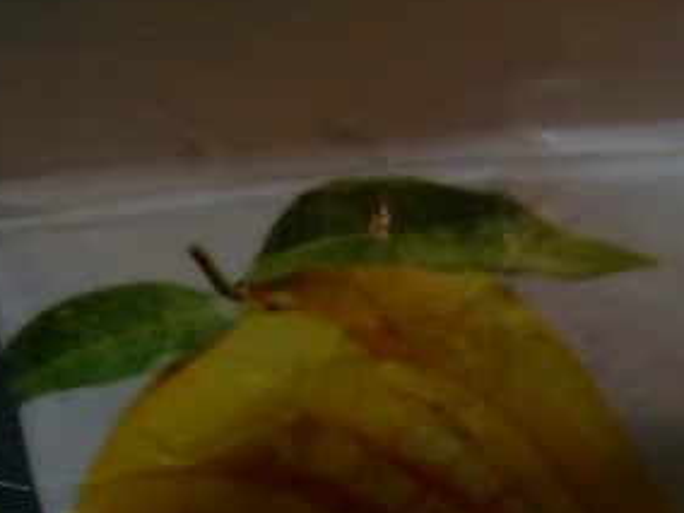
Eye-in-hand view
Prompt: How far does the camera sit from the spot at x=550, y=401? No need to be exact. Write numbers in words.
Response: fifty-nine millimetres

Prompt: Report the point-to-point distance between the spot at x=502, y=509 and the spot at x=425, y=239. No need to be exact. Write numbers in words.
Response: eighteen millimetres

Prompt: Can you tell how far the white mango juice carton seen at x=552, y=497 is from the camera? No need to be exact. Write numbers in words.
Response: fifty-nine millimetres

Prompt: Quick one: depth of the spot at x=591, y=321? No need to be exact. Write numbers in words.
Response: fifty-nine millimetres

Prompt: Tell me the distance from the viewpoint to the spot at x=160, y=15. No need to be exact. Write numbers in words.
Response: sixty-five millimetres

